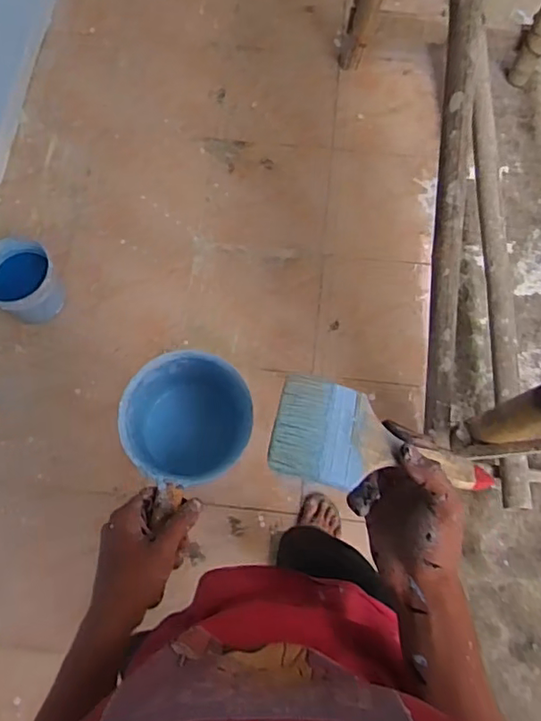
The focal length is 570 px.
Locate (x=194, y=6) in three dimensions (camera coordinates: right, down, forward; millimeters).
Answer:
(-280, -1300, 2097)

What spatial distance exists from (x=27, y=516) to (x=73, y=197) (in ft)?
3.21

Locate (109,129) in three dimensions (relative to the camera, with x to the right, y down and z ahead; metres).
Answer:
(-0.540, -0.774, 1.914)

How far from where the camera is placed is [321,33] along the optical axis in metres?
2.02

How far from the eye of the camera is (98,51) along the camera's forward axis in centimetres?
201.2

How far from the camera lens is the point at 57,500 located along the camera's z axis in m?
1.57

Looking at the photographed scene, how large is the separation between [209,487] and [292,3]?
1.73 m

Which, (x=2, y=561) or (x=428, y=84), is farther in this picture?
(x=428, y=84)

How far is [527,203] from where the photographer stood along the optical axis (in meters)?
1.81

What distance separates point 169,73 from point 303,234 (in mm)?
817

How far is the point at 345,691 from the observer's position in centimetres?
35.8

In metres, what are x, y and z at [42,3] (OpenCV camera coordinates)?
(-0.795, -1.247, 1.991)

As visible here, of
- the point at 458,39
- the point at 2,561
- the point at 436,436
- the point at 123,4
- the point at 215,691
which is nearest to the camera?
the point at 215,691

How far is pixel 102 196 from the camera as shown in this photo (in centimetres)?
183.2

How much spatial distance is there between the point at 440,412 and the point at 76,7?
1.92m

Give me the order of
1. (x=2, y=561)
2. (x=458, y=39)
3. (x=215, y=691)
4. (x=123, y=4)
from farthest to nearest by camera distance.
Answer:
(x=123, y=4), (x=2, y=561), (x=458, y=39), (x=215, y=691)

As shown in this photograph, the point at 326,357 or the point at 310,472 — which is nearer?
the point at 310,472

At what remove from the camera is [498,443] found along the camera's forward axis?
1157 millimetres

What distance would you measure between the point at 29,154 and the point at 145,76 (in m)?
0.50

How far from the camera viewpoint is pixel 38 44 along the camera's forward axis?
2.00 m

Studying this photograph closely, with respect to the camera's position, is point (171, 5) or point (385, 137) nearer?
point (385, 137)

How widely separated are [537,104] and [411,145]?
0.51 meters

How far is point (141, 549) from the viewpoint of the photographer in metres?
0.55
